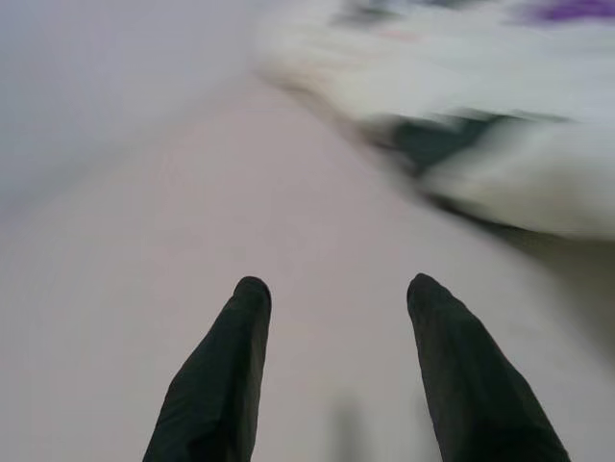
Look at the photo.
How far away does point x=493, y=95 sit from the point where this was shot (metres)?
0.330 metres
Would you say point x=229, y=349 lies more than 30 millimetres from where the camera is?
yes
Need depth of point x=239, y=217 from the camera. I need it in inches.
17.1 inches
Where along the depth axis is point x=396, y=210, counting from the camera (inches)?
13.8 inches
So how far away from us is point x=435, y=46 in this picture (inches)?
16.8 inches
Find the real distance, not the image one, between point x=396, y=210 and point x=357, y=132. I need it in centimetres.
11.0 centimetres
